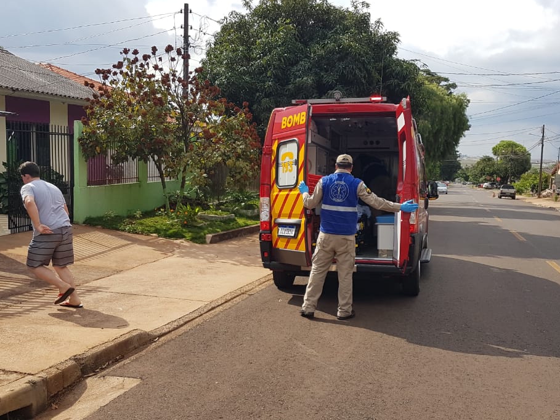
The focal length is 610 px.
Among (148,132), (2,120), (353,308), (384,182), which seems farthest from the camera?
(2,120)

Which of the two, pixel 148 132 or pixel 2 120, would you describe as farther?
pixel 2 120

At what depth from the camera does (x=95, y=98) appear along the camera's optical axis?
14.1 metres

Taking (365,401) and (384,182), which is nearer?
(365,401)

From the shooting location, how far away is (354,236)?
686 centimetres

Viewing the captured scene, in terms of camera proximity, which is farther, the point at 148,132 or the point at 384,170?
the point at 148,132

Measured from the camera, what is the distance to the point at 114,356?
545 cm

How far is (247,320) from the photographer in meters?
6.76

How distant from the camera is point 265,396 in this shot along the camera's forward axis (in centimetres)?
447

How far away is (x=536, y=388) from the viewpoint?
4.60 meters

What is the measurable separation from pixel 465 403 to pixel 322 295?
12.7 feet

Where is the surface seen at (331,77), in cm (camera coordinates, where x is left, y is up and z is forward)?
(-167, 431, 1980)

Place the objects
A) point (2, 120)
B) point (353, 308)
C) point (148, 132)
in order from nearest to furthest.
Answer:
point (353, 308) < point (148, 132) < point (2, 120)

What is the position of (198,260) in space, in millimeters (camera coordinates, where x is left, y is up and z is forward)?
(1455, -895, 10965)

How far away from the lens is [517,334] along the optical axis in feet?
20.2

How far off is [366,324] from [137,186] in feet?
34.7

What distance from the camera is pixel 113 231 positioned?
13040mm

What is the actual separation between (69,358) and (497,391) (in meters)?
3.38

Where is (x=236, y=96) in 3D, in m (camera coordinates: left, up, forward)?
(1.44, 3.81, 20.61)

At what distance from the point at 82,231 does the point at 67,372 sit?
8.11 m

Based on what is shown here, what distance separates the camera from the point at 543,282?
9263mm

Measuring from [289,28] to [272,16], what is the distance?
5.03 ft

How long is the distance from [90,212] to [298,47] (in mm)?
9713
